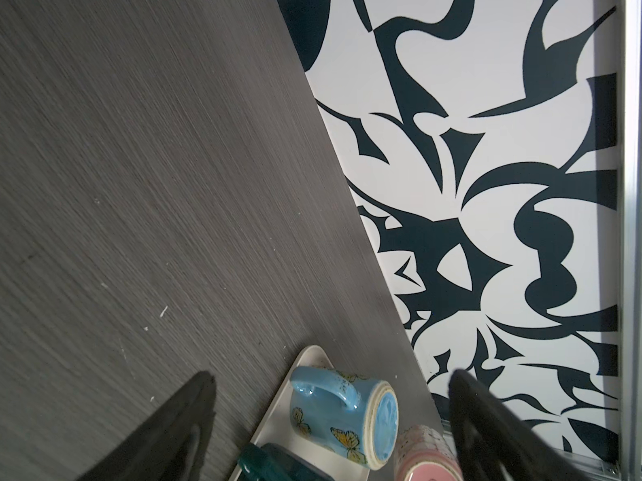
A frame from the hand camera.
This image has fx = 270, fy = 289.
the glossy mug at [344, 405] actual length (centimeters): 13.7
